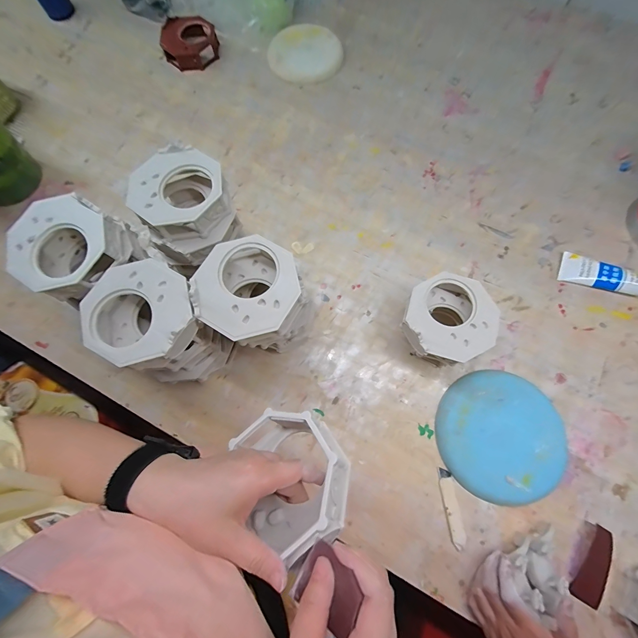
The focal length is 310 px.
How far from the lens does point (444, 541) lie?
43.0 centimetres

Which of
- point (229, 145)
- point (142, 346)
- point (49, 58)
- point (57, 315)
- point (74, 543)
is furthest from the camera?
point (49, 58)

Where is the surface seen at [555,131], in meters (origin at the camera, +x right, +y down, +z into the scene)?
(0.490, -0.389, 0.635)

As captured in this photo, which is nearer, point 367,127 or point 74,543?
point 74,543

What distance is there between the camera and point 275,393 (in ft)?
1.604

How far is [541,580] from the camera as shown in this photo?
382 mm

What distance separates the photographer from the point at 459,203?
58.3cm

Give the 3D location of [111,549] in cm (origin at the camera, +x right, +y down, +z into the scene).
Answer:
(-12.5, 13.9, 18.5)

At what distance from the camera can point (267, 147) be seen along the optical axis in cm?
62.3

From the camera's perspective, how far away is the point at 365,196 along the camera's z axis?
0.586 metres

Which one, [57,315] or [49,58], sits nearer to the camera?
[57,315]

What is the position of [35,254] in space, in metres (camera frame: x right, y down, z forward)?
(-0.341, -0.078, 0.368)

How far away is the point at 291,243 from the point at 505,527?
54.8 centimetres

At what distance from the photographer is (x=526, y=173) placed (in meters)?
0.598

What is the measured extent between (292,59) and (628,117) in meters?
0.720

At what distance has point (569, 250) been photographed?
551mm

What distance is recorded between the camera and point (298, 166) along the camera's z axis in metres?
0.611

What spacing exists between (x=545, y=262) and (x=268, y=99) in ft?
2.120

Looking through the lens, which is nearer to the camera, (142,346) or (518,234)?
(142,346)

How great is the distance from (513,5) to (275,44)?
1.888 feet

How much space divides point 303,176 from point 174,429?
508 mm

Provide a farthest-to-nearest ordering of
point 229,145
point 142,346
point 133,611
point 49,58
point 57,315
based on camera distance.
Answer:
point 49,58
point 229,145
point 57,315
point 142,346
point 133,611

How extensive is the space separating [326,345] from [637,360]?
1.659ft
